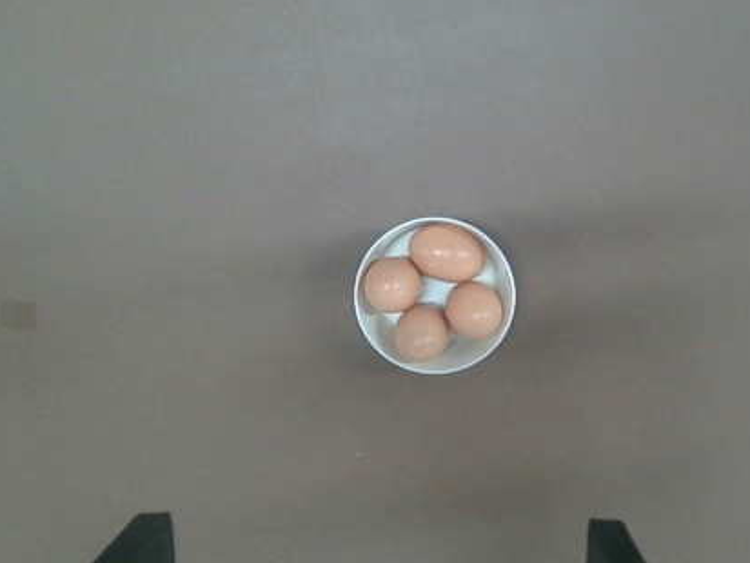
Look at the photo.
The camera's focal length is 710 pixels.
Should the TCP slide left or right to align with the bowl near [369, 327]? -> left
Along the tool's pointing axis, how far past the tip is the bowl near [369, 327]? (in inches) Number only. -> 14.4
